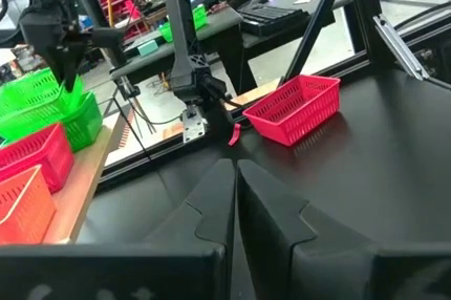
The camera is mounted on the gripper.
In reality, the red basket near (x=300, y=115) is six inches wide.
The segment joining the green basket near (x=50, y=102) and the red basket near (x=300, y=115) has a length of sixteen inches.
